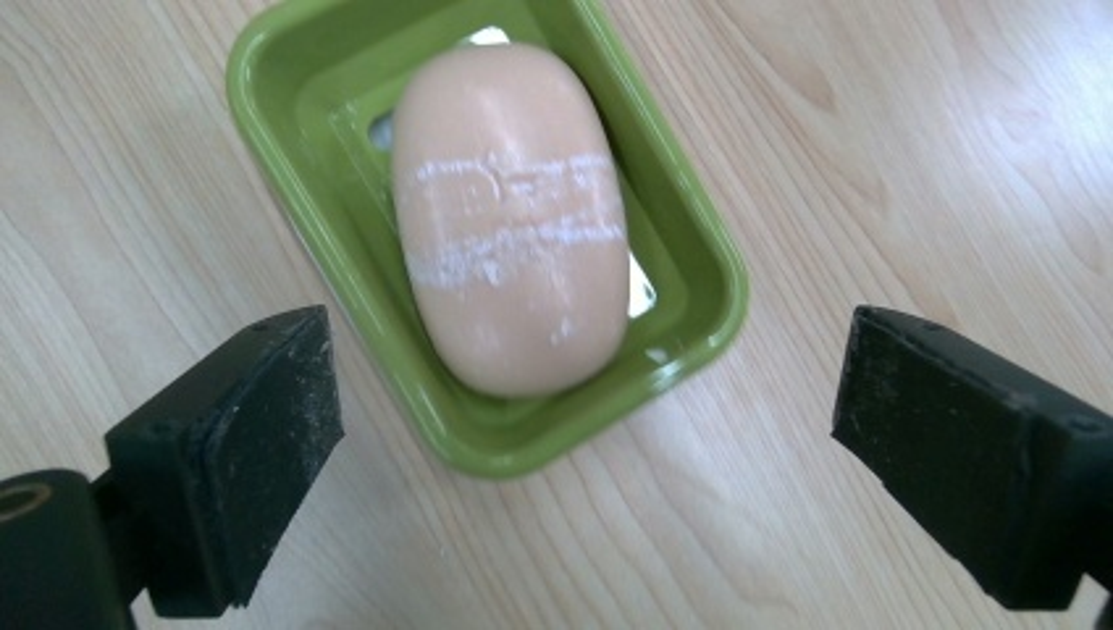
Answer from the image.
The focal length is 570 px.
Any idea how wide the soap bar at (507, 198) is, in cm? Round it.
5
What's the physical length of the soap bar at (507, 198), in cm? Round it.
8
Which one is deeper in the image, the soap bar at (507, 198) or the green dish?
green dish
